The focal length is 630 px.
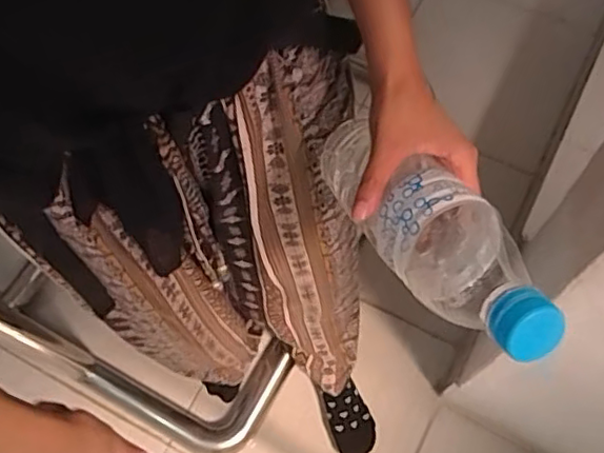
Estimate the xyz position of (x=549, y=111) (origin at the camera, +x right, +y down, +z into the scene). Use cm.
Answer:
(54.4, -25.3, 139.5)

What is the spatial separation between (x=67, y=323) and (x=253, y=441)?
0.41 meters

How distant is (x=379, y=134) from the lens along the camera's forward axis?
40.0cm

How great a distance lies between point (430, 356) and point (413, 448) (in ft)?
0.54

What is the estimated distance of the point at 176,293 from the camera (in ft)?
2.30

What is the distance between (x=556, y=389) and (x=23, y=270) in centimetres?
93.5

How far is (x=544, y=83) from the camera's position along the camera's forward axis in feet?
4.64

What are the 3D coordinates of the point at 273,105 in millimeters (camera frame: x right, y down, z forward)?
(-23, -94, 494)

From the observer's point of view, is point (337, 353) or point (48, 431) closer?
point (48, 431)

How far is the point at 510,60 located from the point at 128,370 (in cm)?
107.9

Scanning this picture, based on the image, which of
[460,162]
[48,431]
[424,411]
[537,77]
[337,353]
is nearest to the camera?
[460,162]

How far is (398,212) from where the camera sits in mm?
370

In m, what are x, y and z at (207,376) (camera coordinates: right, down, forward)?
(-0.160, 0.255, 1.078)

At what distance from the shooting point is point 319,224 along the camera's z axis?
0.65m

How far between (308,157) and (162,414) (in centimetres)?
73.7

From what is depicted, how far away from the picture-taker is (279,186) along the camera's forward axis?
0.58 meters

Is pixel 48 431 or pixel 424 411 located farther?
pixel 424 411

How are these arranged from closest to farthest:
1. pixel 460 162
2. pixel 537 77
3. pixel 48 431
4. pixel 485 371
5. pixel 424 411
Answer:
1. pixel 460 162
2. pixel 48 431
3. pixel 485 371
4. pixel 424 411
5. pixel 537 77

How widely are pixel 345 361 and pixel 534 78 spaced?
32.01 inches

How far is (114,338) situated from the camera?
1196mm

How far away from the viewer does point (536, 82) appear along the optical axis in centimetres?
142.9

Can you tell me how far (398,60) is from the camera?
41.1 centimetres
